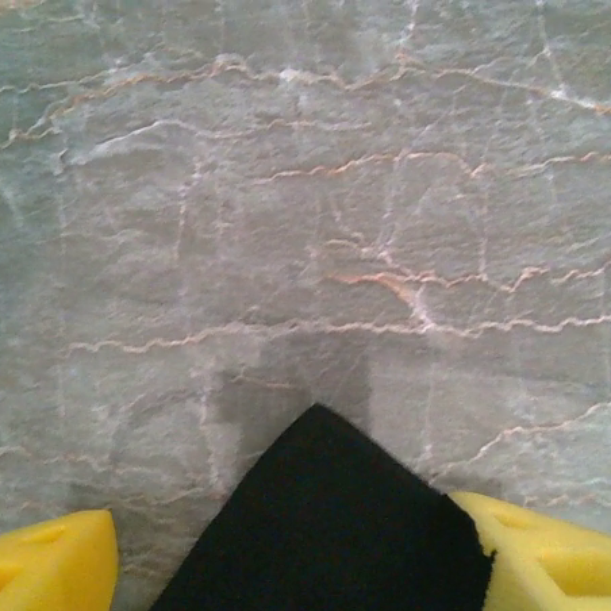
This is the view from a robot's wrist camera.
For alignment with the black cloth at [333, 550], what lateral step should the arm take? 1.1 centimeters right
